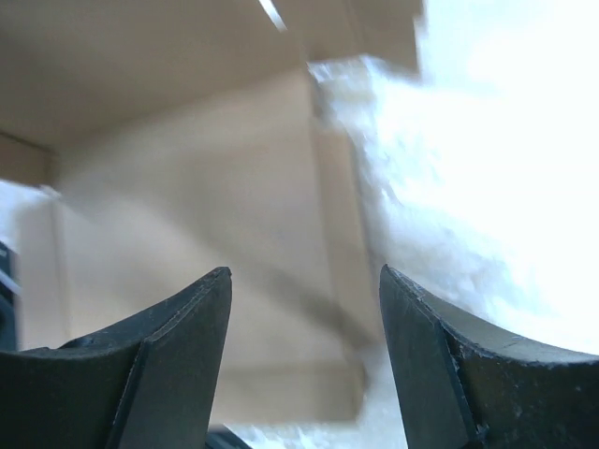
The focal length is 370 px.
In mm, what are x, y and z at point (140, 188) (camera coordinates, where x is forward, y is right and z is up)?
(250, -113, 29)

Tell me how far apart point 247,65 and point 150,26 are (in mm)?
52

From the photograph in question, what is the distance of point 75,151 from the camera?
10.64 inches

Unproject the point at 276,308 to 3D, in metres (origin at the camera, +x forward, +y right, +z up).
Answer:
(0.216, -0.018, -0.046)

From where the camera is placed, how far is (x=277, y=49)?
7.32 inches

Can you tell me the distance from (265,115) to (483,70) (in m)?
0.116

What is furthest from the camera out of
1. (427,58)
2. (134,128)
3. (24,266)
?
(24,266)

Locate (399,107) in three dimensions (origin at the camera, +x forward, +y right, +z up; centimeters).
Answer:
(18.7, 4.7, 6.3)

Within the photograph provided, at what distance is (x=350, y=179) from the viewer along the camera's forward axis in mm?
197

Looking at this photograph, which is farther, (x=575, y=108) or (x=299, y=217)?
(x=299, y=217)

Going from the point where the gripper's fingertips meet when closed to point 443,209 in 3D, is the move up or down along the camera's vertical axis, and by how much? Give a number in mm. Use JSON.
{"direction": "up", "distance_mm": 28}

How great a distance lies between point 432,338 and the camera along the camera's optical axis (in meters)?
0.086

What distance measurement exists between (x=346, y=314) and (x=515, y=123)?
125 mm

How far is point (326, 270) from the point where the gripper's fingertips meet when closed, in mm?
56

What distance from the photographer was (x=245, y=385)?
22.5cm

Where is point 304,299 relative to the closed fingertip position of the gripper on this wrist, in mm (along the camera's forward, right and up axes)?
(60, 0, -22)

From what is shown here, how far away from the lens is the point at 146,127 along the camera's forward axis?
245mm

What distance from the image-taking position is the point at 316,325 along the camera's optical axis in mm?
207

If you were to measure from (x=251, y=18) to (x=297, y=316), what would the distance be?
0.502ft

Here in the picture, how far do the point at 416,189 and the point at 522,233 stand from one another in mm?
52

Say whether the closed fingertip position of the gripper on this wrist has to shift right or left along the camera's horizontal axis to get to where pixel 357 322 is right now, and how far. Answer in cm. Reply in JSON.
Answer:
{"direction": "right", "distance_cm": 2.8}

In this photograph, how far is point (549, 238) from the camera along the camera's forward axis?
0.164 m

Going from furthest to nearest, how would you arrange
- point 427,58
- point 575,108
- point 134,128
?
1. point 134,128
2. point 427,58
3. point 575,108

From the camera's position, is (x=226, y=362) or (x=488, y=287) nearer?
(x=488, y=287)

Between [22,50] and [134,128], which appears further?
[134,128]

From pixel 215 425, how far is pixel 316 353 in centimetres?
8.9

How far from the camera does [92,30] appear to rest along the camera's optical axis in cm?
15.9
